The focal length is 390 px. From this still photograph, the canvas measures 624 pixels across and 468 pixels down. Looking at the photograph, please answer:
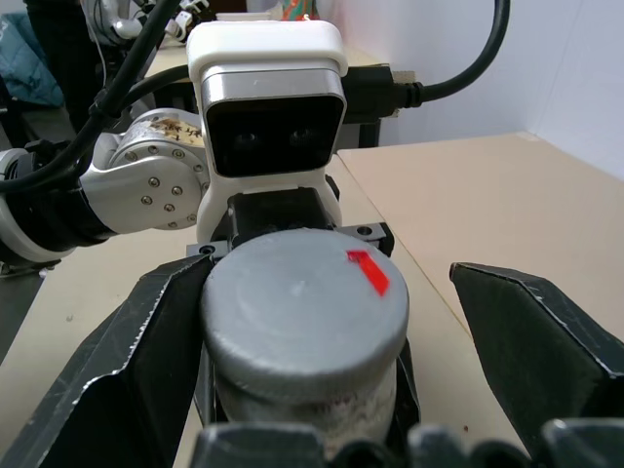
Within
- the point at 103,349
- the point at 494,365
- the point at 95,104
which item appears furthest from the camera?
the point at 95,104

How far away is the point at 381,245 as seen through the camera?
0.464 feet

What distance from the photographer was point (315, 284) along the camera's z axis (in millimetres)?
85

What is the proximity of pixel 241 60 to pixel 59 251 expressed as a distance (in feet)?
0.594

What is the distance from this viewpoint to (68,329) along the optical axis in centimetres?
33.6

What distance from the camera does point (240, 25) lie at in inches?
4.20

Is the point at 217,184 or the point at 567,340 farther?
the point at 217,184

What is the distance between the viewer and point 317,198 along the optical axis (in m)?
0.146

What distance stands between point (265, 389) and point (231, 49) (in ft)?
0.276

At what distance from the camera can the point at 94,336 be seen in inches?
2.47

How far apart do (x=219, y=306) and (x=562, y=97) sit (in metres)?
0.769

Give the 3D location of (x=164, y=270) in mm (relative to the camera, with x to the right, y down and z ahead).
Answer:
(-30, 8, 79)

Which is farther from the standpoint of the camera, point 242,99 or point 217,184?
point 217,184

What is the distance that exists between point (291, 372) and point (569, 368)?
0.046 metres

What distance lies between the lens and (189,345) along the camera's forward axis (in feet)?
0.256

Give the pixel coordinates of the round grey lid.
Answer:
(301, 297)

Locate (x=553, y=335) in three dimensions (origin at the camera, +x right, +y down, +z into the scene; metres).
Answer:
(0.042, 0.018, 0.066)

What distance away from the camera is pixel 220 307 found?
8.2cm
